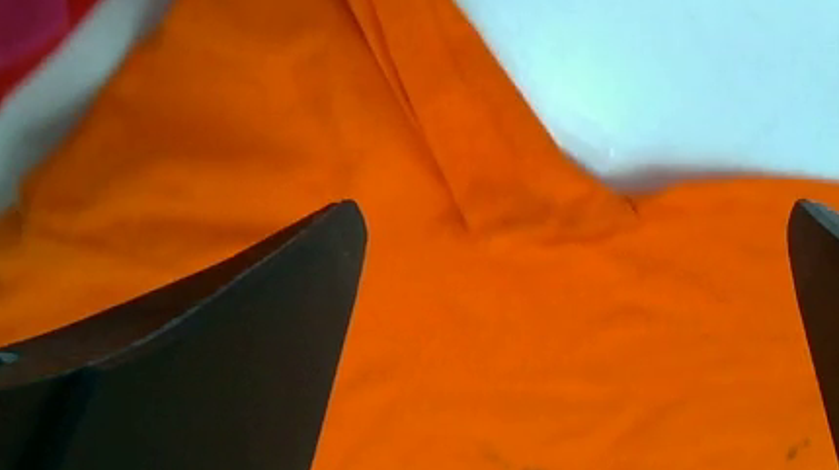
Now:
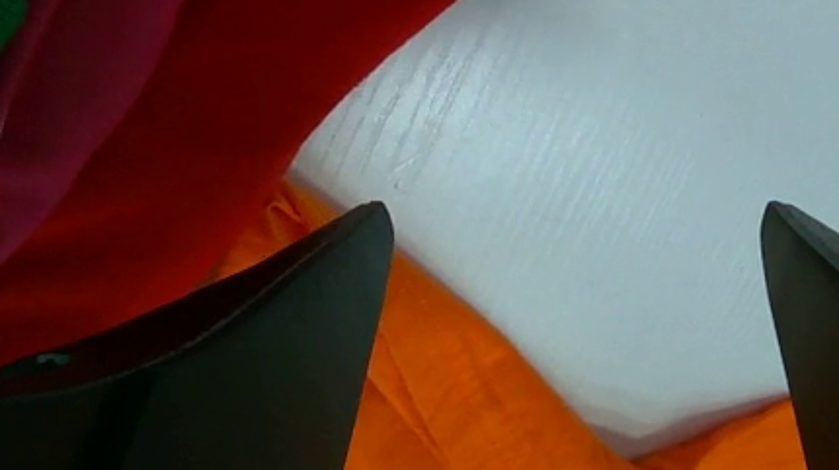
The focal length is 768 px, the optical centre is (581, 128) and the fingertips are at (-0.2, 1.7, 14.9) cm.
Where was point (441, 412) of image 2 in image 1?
[411, 65]
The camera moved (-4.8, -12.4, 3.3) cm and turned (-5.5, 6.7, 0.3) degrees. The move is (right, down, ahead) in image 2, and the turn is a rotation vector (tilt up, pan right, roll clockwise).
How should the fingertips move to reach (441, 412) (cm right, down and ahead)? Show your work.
Match in image 1: (411, 65)
Lens distortion: small
Without the rotation = (411, 65) rotated by (5.5, -6.7, -0.3) degrees = (310, -12)
Parallax in y = -12 - 412 = -424 px
Pixels from centre = -12 - 128 = -140 px
Depth = (focal length * move down - pixels from centre * move ahead) / parallax = (768 * (-12.4) - (-140) * 3.3) / (-424) = (-9523.2 - (-462)) / (-424) = -9061.2 / (-424) = 21.4 cm
Right of the camera = (x - centre x) * depth / focal length = (441 - 581) * 21.4 / 768 = -3.9 cm
Down from the camera = (y - centre y) * depth / focal length = (412 - 128) * 21.4 / 768 = 7.9 cm
From the fingertips = (right, down, depth) - fingertips = (-3.9, 7.9, 21.4) - (-0.2, 1.7, 14.9) = (-3.7, 6.2, 6.5) cm
Between the fingers? no
